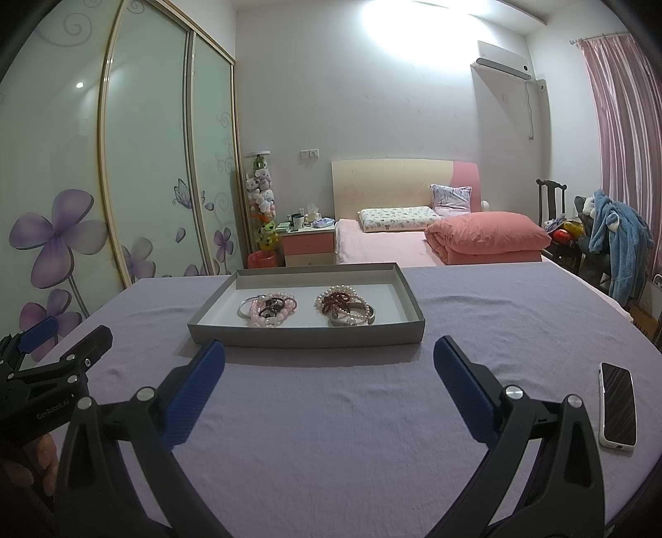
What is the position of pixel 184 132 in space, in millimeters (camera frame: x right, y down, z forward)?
(-950, -896, 1279)

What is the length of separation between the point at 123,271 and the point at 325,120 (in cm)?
203.7

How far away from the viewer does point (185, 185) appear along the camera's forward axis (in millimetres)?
1380

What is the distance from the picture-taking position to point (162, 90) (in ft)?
3.131

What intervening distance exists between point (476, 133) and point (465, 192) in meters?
0.693

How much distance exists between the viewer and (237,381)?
0.863ft

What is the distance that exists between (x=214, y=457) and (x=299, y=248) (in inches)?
79.59

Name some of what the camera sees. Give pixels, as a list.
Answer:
- phone [616, 411]

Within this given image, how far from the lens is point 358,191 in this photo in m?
2.222

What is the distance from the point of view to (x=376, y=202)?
2.244 m

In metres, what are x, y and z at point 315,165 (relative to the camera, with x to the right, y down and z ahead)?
(-0.135, -0.961, 2.215)

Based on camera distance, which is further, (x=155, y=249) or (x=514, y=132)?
(x=514, y=132)

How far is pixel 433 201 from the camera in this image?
2.152m

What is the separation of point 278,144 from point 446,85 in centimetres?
179.1

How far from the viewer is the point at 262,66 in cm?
183.4

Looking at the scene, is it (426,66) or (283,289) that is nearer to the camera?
(283,289)

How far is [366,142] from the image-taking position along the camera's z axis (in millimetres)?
2118

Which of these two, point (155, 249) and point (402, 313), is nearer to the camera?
point (402, 313)
